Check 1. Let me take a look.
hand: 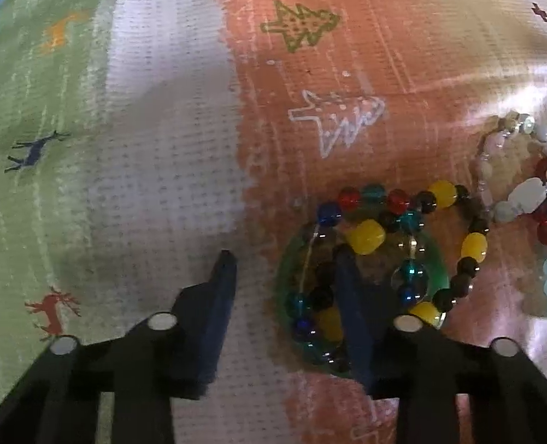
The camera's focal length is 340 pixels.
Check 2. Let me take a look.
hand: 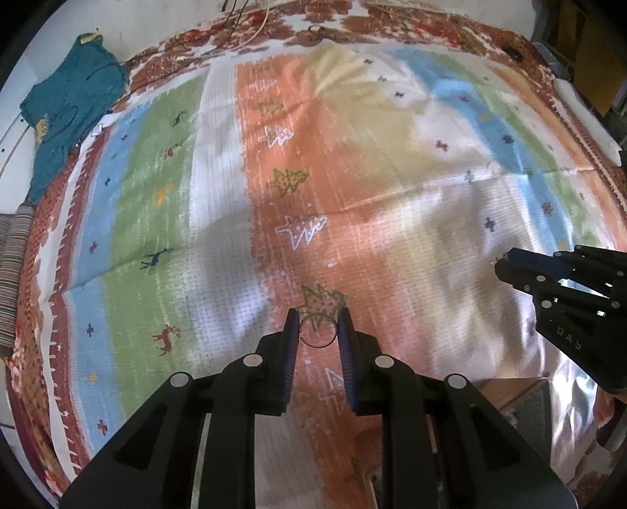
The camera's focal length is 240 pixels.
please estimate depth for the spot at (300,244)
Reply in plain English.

The depth is 198 millimeters.

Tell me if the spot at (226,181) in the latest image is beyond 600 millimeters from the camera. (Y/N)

N

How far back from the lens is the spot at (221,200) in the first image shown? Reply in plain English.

Depth: 129 millimeters.

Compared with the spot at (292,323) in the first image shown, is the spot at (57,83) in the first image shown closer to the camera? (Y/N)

N

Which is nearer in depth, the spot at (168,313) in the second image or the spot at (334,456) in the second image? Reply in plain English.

It looks like the spot at (334,456) in the second image is nearer.

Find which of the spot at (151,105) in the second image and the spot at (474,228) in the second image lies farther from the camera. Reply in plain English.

The spot at (151,105) in the second image is the more distant one.

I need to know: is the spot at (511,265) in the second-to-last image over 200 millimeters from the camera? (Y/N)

N

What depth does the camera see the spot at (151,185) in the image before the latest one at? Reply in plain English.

127 millimeters from the camera.

